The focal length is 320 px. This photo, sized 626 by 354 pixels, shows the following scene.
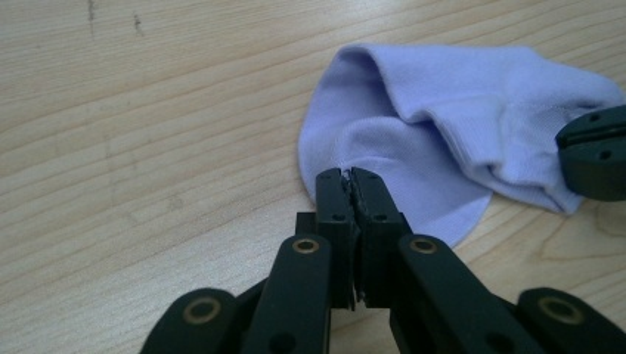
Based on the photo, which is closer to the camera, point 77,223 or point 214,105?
point 77,223

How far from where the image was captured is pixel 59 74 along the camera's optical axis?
0.14 meters

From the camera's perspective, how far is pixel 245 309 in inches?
2.45

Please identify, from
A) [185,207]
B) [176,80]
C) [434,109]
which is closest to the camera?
[434,109]

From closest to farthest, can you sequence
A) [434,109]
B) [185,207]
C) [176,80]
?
[434,109]
[185,207]
[176,80]

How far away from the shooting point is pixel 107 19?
158mm

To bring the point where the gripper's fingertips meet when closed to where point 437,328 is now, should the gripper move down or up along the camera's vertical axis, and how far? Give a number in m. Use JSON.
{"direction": "down", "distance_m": 0.017}

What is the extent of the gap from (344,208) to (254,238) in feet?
0.16

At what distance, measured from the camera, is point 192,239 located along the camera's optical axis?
0.11m

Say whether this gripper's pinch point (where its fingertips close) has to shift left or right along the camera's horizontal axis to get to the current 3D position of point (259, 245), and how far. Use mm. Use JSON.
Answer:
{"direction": "left", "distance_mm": 29}

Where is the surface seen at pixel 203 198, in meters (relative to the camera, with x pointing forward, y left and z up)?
(0.120, 0.041, -0.008)

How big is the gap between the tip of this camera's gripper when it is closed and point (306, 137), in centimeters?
3.1

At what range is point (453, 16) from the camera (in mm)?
169

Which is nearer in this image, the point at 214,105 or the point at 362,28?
the point at 214,105

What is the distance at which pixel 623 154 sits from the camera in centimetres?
9.5

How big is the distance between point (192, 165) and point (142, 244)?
0.110 ft

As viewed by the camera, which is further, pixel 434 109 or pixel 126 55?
pixel 126 55

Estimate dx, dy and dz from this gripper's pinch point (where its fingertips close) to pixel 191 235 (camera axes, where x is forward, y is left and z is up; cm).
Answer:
(0.1, 5.3, -1.3)

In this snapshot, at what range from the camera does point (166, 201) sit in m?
0.12

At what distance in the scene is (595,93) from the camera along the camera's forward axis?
124mm

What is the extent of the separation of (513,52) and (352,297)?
0.13 metres

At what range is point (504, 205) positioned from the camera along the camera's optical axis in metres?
0.12

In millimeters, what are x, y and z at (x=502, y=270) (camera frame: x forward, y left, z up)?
(113, -67, -33)

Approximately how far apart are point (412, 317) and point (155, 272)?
8.6 centimetres

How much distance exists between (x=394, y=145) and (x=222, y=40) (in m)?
0.10

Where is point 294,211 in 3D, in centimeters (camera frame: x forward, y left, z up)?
(11.9, 0.7, -1.3)

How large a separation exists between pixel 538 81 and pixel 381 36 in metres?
0.07
